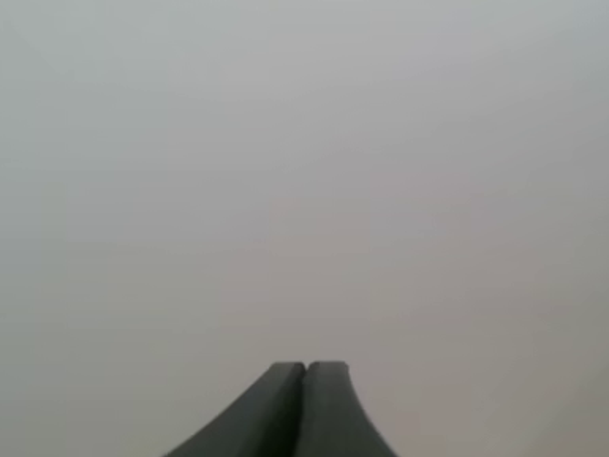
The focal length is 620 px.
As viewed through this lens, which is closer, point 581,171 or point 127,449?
point 581,171

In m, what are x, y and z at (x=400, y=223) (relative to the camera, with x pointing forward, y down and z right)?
(0.469, -0.004, 0.075)

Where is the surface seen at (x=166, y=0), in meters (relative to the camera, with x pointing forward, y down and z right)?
(0.476, -0.168, -0.100)

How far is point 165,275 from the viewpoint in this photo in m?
0.504

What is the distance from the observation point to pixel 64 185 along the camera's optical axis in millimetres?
507

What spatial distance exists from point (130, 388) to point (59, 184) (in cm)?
17.3

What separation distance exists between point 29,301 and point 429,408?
13.22 inches

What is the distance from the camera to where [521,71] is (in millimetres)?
443

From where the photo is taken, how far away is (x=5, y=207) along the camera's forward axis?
0.516 metres

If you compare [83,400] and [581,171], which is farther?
[83,400]

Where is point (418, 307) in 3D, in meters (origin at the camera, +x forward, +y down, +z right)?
(0.475, 0.062, 0.090)

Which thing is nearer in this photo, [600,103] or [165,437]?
[600,103]

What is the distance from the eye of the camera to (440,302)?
0.472 meters

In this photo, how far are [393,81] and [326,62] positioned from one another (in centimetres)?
5.1

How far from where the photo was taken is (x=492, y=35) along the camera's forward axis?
1.454 feet

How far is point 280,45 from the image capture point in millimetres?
468

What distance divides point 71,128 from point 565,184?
38.0 centimetres

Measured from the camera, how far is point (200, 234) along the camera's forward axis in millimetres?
495

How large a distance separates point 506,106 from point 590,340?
19.5 cm

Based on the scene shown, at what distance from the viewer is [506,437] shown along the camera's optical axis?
1.568 ft

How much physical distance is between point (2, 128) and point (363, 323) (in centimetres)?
31.7
